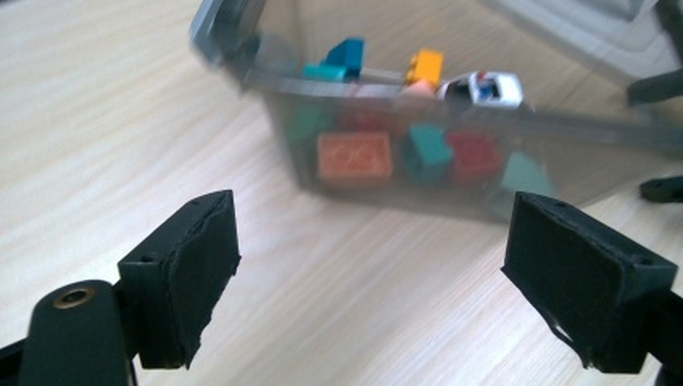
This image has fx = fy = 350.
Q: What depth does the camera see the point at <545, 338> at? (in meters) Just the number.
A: 0.219
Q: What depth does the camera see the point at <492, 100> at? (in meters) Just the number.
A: 0.247
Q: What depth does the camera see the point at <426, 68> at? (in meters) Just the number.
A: 0.268
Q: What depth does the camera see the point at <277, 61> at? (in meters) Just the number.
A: 0.211
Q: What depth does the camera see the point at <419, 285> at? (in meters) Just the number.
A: 0.229
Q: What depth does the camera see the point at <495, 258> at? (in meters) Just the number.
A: 0.240
